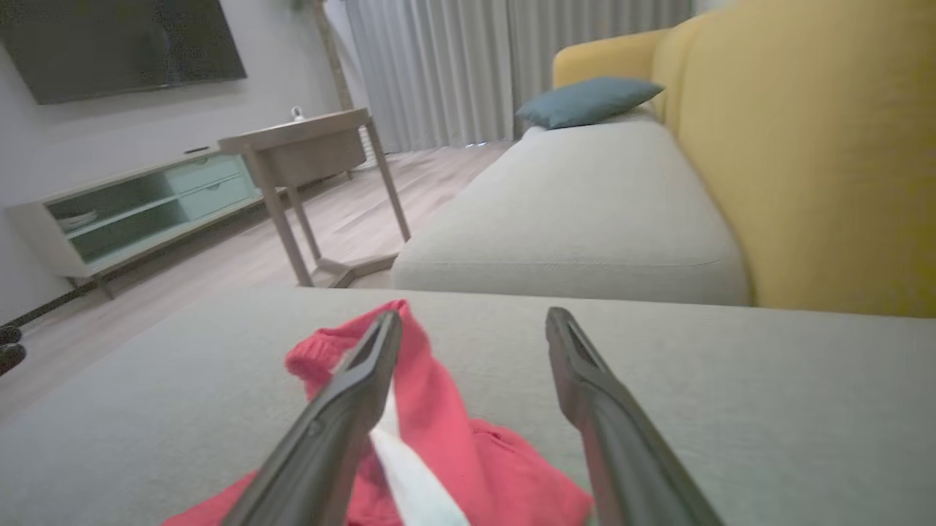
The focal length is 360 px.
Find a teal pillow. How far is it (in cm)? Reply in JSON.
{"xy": [583, 103], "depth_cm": 142.6}
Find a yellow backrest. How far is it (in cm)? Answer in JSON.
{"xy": [798, 107], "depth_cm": 39.1}
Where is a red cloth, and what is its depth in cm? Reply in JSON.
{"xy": [508, 490], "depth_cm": 17.2}
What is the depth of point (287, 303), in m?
0.480
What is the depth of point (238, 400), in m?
0.310
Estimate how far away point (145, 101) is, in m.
1.988
